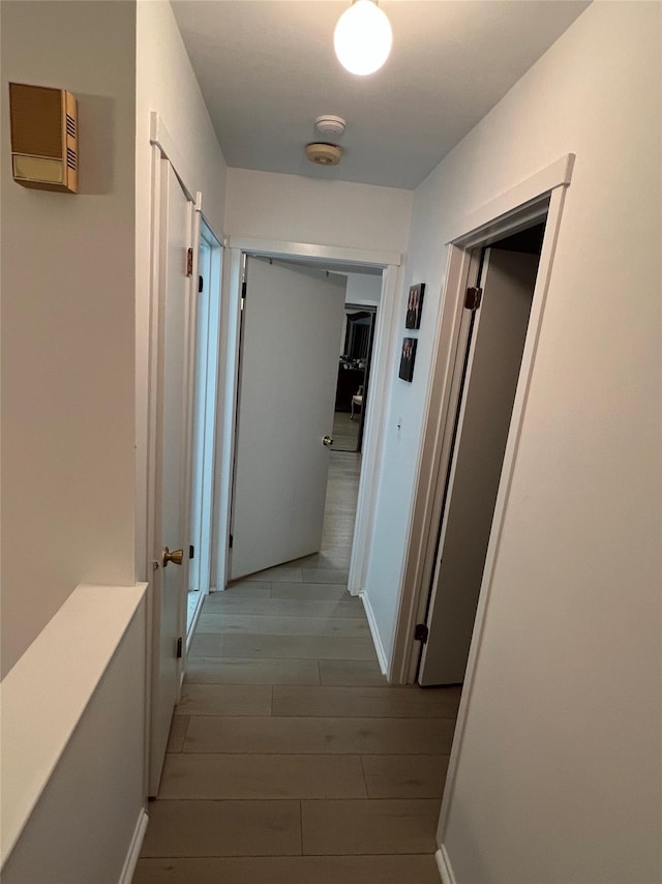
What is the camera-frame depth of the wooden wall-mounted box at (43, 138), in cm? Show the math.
Opposite edges: (43, 86), (43, 189)
True span across the view ≈ 21.0 cm
Span in pixels = 189 - 86 = 103 px
Focal length ≈ 470 px
Distance = focal length · true span / span in pixels = 470 · 21.0 / 103 = 95.8 cm
